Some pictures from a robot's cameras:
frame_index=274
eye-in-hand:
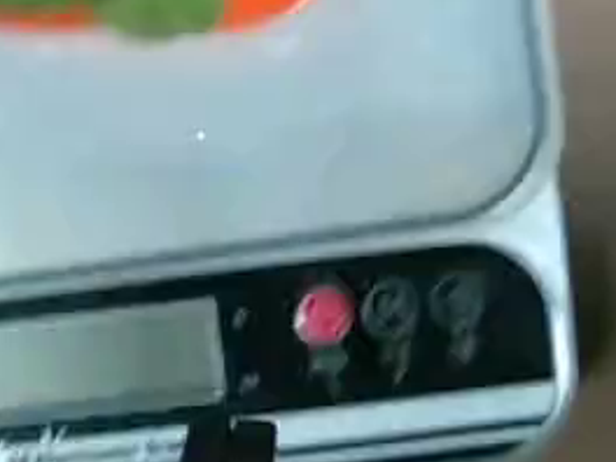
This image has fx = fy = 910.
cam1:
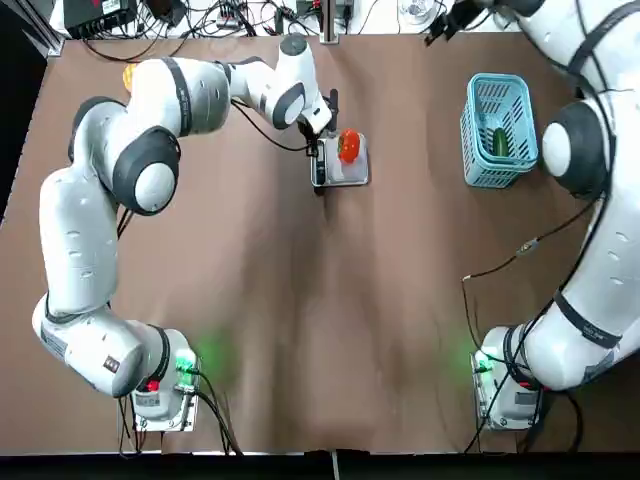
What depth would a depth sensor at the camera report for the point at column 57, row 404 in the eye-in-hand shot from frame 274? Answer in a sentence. Relative to the camera, the point at column 57, row 404 in the eye-in-hand shot from frame 274 sits at a depth of 19.8 cm.
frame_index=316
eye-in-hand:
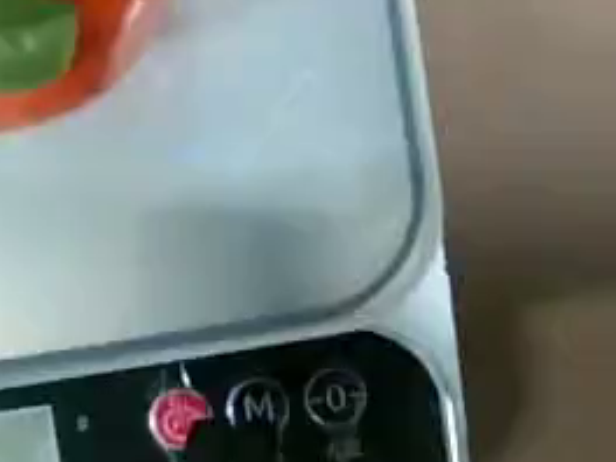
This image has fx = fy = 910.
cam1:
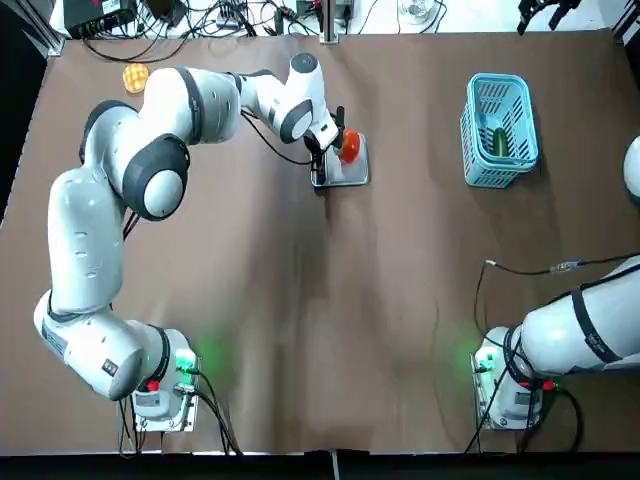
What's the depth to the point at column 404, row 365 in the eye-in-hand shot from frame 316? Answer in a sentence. Measured from the camera, the point at column 404, row 365 in the eye-in-hand shot from frame 316 is 17.6 cm away.
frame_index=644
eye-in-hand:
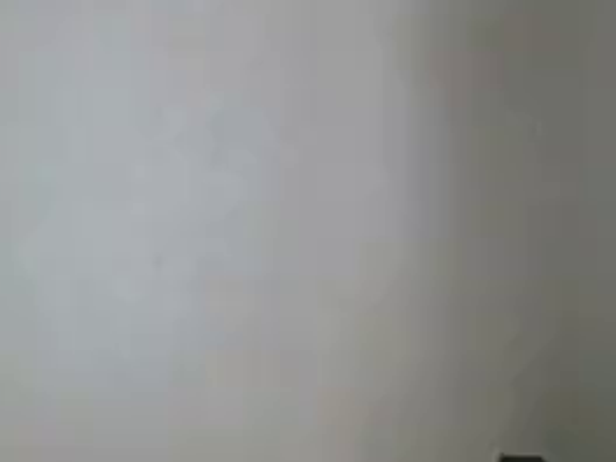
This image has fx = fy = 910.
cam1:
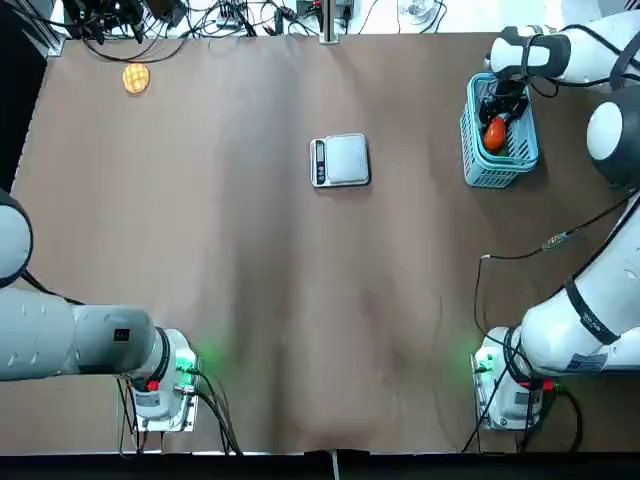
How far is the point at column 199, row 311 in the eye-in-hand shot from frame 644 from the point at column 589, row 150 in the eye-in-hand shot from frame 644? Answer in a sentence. The real-world distance between the point at column 199, row 311 in the eye-in-hand shot from frame 644 and the point at column 589, row 150 in the eye-in-hand shot from frame 644 is approximately 28.3 cm.
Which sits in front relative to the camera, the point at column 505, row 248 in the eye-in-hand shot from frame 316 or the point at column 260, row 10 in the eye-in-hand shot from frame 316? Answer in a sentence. Of the two, the point at column 505, row 248 in the eye-in-hand shot from frame 316 and the point at column 260, row 10 in the eye-in-hand shot from frame 316, the one nearest the camera is the point at column 260, row 10 in the eye-in-hand shot from frame 316.
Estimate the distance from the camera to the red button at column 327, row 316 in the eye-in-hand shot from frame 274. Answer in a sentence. The camera depth at the red button at column 327, row 316 in the eye-in-hand shot from frame 274 is 19.8 cm.
